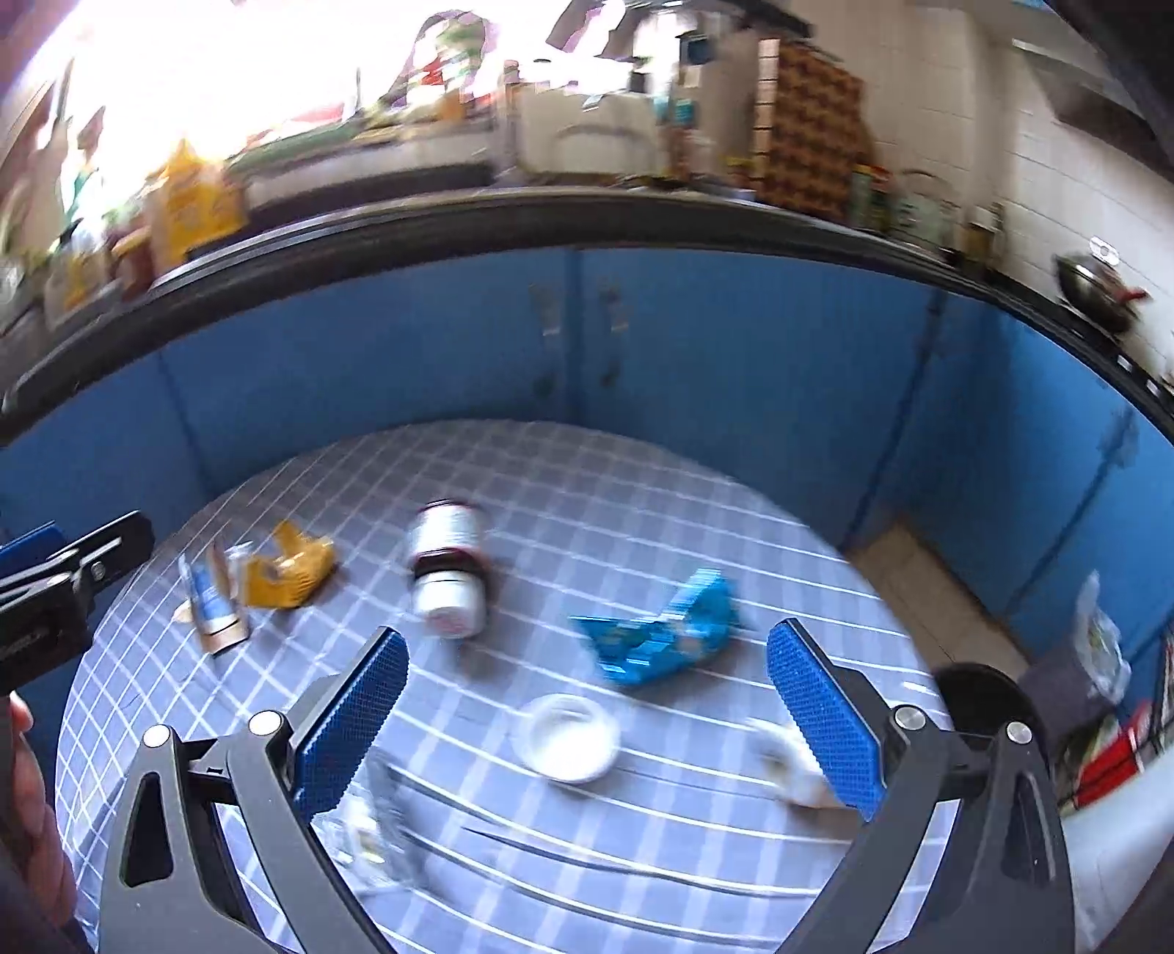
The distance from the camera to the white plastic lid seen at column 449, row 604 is 19.9 centimeters.
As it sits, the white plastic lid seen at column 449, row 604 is 3.6 centimeters tall.
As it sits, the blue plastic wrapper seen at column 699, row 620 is 3.2 centimeters tall.
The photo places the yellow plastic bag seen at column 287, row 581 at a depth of 22.4 centimeters.
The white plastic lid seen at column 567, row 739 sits 18.2 centimeters from the camera.
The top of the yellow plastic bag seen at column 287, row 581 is 3.5 centimeters above the table.
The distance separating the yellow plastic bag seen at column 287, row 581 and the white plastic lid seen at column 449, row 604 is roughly 11.8 centimeters.
